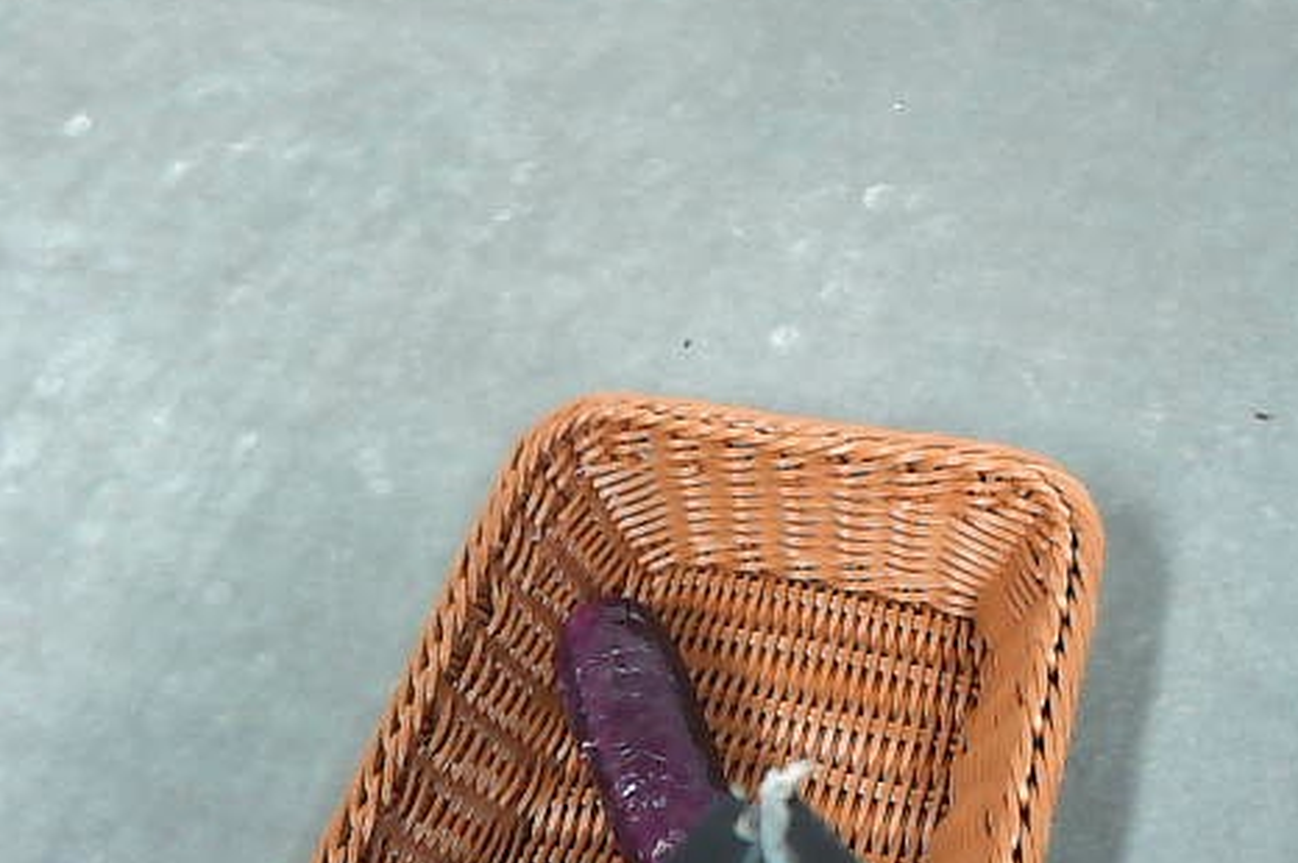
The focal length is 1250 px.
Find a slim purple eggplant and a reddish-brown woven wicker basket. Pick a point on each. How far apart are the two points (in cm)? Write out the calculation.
Slim purple eggplant: at (636, 727), depth ~ 37.2 cm
Reddish-brown woven wicker basket: at (1023, 644), depth ~ 37.0 cm
Offset across the image ~ 11.7 cm
Depth offset = 37.2 - 37.0 = 0.2 cm
Total distance = sqrt(offset across the image**2 + depth offset**2) = sqrt(11.7**2 + 0.2**2) = 11.7 cm
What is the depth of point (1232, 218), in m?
0.51
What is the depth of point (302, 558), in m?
0.48
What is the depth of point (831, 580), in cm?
43.5
